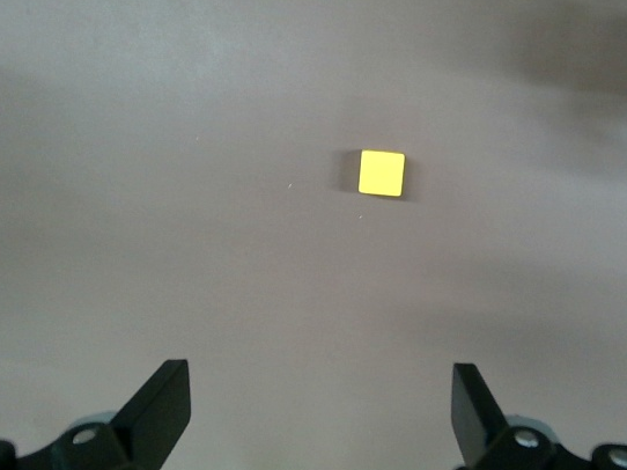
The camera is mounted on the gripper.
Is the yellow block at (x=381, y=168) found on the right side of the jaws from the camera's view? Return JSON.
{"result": true}
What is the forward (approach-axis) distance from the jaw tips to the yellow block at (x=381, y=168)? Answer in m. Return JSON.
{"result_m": 0.367}
